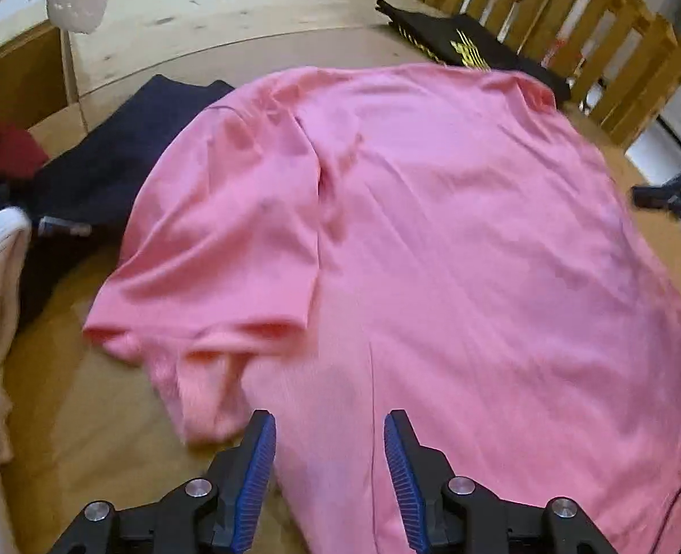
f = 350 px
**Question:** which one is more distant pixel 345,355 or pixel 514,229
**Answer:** Pixel 514,229 sits farther back.

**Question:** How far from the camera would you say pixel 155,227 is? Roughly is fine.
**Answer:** 17 cm, roughly.

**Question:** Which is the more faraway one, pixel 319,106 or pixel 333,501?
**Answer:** The farther one is pixel 319,106.

